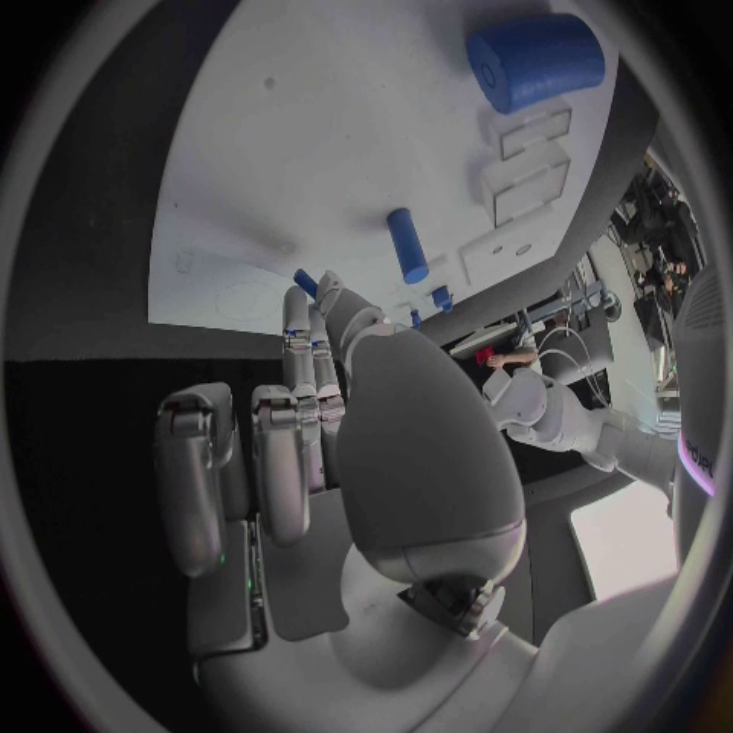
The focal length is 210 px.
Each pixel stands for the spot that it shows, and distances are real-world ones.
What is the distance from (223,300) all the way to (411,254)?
0.156 meters

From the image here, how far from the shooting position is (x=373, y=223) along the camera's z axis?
120 millimetres

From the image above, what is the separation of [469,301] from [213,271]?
40.5 cm

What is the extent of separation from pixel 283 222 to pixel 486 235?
0.631 ft

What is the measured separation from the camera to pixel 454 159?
0.095 meters

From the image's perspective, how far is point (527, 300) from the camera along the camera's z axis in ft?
1.528

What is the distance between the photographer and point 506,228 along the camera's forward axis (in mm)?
159

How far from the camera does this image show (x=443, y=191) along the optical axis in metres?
0.117

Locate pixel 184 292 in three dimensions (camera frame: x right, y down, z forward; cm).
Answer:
(-14.3, -4.7, 12.3)

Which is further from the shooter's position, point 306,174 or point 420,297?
point 420,297

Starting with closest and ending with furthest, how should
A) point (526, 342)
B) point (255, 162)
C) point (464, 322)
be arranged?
1. point (255, 162)
2. point (464, 322)
3. point (526, 342)

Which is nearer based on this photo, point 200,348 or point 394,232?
point 394,232

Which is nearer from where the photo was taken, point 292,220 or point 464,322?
point 292,220

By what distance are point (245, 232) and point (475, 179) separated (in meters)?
0.155

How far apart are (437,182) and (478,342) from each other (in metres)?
1.815

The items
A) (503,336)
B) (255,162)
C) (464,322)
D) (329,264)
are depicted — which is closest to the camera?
(255,162)

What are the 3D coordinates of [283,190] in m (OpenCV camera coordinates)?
(-0.038, -0.068, 0.081)

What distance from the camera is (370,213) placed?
111 mm

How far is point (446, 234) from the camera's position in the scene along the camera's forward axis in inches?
6.40

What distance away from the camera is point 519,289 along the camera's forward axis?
37.0cm

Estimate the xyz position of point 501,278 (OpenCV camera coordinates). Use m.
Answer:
(0.227, -0.113, 0.277)

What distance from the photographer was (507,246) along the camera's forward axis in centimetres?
18.6

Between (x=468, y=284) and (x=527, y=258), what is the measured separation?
3.94 inches
